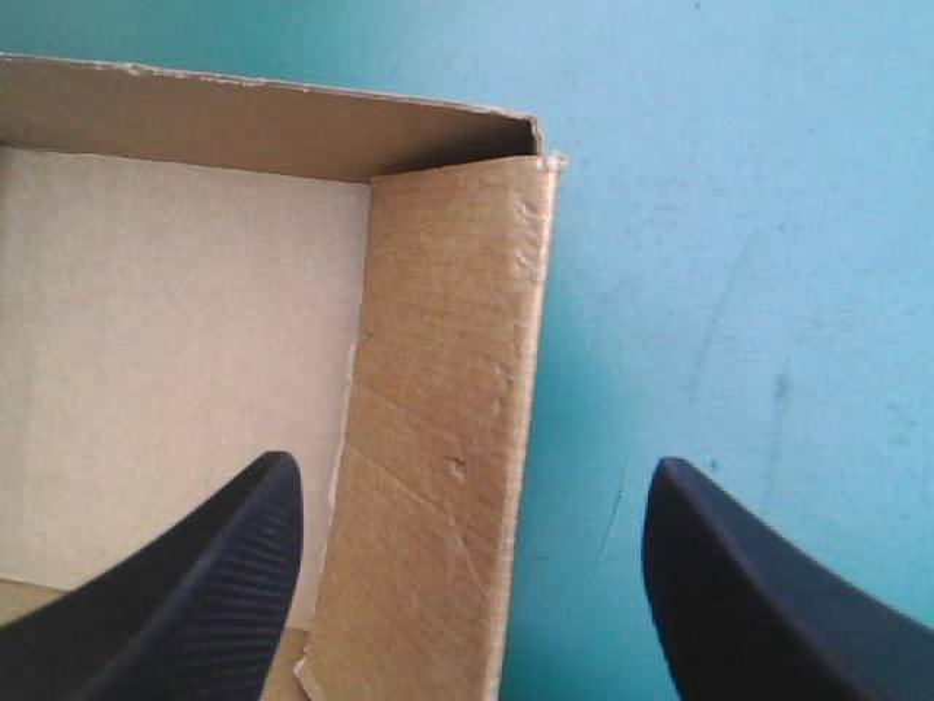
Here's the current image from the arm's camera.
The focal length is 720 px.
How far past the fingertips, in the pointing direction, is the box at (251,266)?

16.7 centimetres

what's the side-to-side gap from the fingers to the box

8.5 centimetres to the left

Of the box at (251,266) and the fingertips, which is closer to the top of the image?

the box at (251,266)

